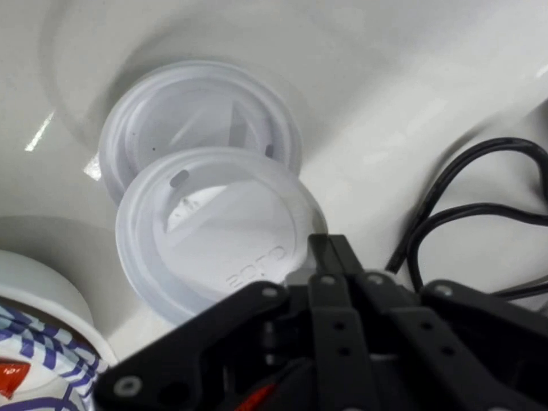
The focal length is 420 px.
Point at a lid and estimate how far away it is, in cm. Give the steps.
Pixel: (220, 216)
Edges: (121, 260), (304, 186)
Apparent size = sqrt((304 - 121)^2 + (260 - 186)^2) = 197 px
Actual size: about 8.3 cm
Depth = focal length * actual size / apparent size = 420 * 8.3 / 197 = 17.7 cm
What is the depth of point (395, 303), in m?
0.111
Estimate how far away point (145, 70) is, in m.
0.195
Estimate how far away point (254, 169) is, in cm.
18.0
